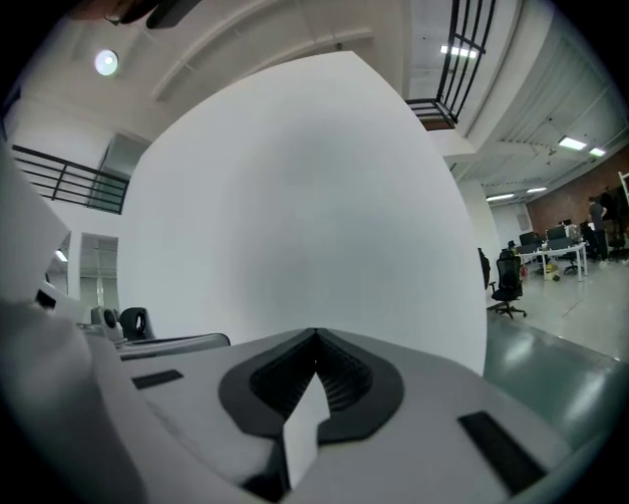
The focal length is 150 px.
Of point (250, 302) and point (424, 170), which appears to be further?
point (250, 302)

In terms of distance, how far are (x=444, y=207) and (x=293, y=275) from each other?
0.312 m

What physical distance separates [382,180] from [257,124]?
42.6 centimetres

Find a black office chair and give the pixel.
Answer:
[506, 279]

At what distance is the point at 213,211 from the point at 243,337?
36.0cm

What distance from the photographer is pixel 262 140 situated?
35.9 centimetres

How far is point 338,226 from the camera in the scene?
0.890ft

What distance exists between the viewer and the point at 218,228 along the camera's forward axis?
14.80 inches

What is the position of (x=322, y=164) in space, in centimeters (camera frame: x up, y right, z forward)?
(18.6, 1.6, 29.3)

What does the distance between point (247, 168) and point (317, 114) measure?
0.768 ft

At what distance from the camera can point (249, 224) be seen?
0.339 meters

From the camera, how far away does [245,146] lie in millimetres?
379

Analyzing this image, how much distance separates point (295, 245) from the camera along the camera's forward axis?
11.65 inches

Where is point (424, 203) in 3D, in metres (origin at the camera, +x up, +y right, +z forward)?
(0.087, 0.196, 0.225)

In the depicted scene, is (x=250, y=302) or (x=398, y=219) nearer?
(x=398, y=219)

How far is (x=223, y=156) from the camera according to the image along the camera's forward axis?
0.411 metres

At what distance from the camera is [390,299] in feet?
0.762
